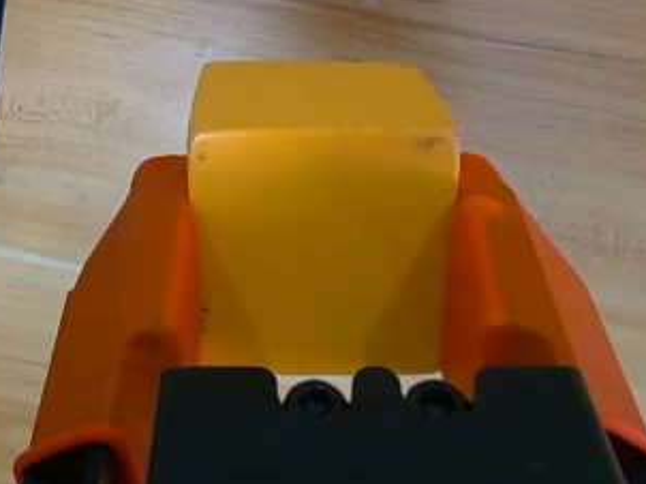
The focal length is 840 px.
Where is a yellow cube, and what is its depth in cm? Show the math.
Location: (326, 163)
Opposite edges: (197, 218), (448, 218)
Apparent size = 448 - 197 = 251 px
Actual size ≈ 3.9 cm
Distance = focal length * actual size / apparent size = 840 * 3.9 / 251 = 13.1 cm
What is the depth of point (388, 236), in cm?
13.1
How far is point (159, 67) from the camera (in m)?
0.247
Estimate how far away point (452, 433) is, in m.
0.076
